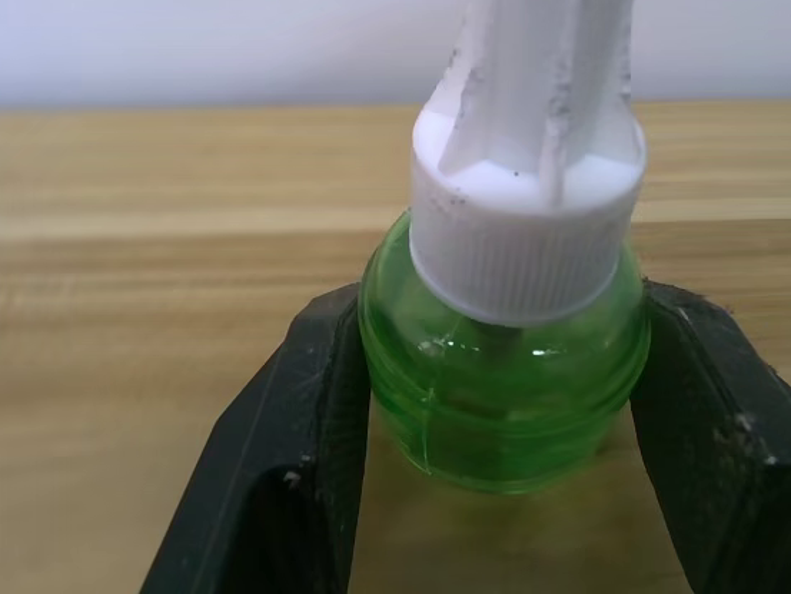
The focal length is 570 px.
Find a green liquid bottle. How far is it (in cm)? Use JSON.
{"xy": [502, 321], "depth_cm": 6.5}
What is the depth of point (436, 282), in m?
0.06
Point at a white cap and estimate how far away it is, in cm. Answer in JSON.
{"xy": [528, 143], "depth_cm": 5.6}
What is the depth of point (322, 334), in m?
0.07
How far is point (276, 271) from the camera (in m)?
0.14
